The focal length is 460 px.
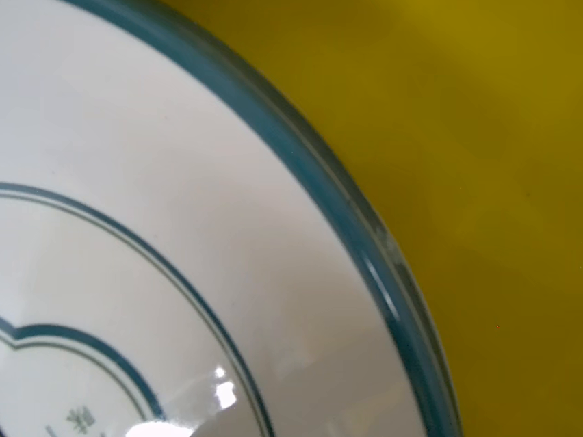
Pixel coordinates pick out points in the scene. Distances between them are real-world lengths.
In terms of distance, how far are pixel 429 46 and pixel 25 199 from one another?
0.086 meters

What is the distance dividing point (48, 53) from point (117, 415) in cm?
6.7

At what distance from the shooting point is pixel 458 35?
0.308ft

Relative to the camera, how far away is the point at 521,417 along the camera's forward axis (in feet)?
0.325

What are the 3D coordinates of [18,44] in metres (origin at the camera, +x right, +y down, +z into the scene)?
(-0.046, -0.028, 0.085)

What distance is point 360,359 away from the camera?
0.082m

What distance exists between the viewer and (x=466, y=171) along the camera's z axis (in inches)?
3.82

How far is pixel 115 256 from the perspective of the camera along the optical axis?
0.094 metres

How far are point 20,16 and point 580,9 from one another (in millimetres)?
102

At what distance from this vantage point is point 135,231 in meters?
0.091

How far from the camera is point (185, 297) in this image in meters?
0.092

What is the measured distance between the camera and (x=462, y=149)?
0.097 metres

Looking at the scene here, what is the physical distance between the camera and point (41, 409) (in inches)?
3.99

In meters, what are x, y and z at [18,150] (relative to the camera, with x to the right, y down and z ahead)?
(-0.052, -0.012, 0.093)

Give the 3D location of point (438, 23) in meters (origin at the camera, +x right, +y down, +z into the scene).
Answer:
(0.030, -0.036, 0.094)

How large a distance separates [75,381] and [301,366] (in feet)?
0.163

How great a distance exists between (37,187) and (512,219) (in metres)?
0.097

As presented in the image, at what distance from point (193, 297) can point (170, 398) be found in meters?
0.021
